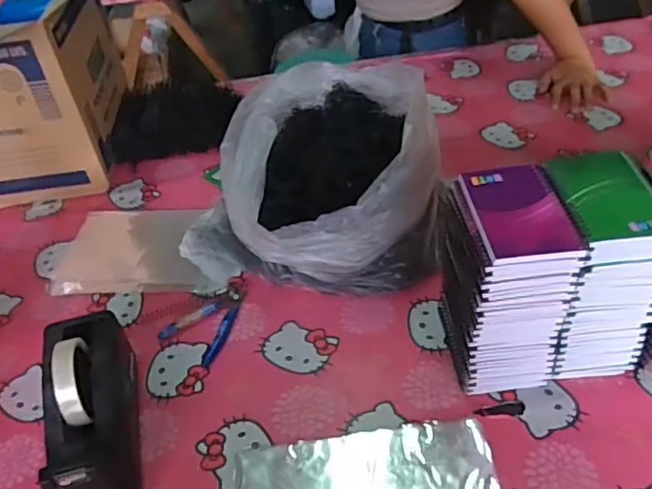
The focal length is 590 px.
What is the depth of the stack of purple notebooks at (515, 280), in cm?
61.9
